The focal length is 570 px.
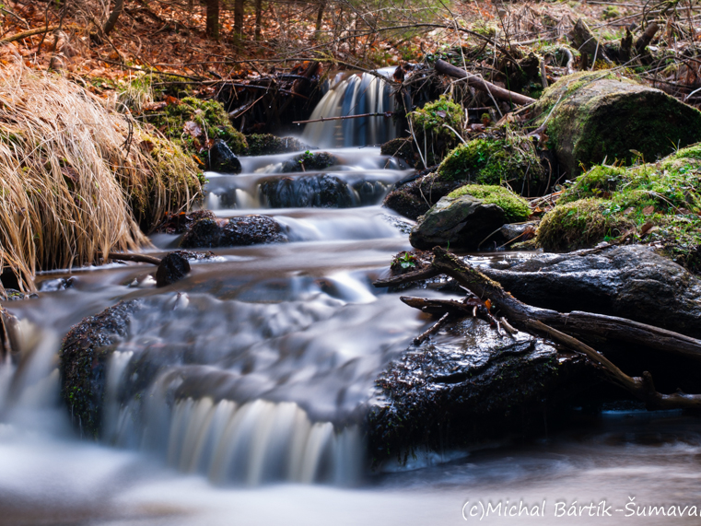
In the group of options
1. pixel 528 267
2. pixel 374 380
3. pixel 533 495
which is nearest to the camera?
pixel 533 495

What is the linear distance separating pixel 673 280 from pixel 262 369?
2.24m

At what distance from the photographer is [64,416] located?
3.08m

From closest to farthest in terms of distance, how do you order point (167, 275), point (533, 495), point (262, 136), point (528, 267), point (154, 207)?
1. point (533, 495)
2. point (528, 267)
3. point (167, 275)
4. point (154, 207)
5. point (262, 136)

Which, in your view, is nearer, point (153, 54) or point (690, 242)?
point (690, 242)

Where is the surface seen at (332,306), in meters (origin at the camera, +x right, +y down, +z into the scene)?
(-0.12, 0.28, 3.62)

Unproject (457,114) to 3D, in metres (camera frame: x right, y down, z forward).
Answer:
(1.33, -1.84, 7.02)

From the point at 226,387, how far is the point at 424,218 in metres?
2.48

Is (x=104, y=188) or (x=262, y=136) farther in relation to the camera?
(x=262, y=136)

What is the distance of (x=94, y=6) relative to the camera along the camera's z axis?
9.73 m

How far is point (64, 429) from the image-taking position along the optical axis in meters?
3.04

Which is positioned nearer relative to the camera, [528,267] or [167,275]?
[528,267]

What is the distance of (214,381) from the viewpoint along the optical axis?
2927 mm

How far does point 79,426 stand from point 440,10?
832cm

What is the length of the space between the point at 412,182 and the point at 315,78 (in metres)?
4.30

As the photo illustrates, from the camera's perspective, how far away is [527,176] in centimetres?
584

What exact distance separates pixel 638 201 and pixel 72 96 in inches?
195

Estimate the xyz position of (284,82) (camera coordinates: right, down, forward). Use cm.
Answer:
(-112, -305, 961)

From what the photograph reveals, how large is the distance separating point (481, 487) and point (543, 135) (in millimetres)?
4635

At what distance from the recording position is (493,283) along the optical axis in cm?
304

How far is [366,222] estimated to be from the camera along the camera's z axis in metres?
5.89

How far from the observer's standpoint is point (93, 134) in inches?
203

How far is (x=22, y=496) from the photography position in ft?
8.34
